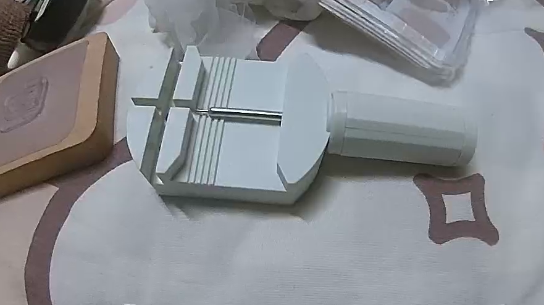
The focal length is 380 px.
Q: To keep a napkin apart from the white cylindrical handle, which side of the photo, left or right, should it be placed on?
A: left
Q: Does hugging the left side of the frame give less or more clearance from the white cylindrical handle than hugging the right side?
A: more
